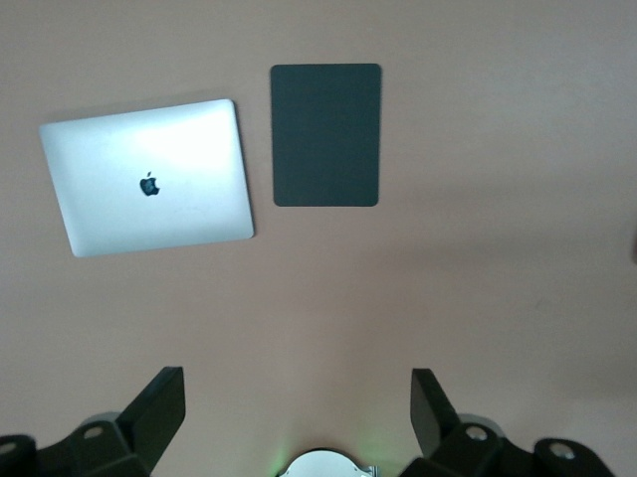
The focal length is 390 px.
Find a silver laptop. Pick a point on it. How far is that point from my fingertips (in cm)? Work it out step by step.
Where the fingertips would meet: at (297, 388), depth ≈ 16.4 cm
Silver laptop: at (149, 179), depth ≈ 59.6 cm
Forward = object depth − fingertip depth = 59.6 − 16.4 = 43.2 cm
Right of the fingertips ≈ -25.6 cm
Down from the fingertips ≈ -16.1 cm
Distance = √(forward² + right² + down²) = √(43.2² + (-25.6)² + (-16.1)²) = 52.7 cm
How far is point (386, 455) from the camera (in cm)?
70.9
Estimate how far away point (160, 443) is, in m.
0.130
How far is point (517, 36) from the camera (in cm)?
54.4
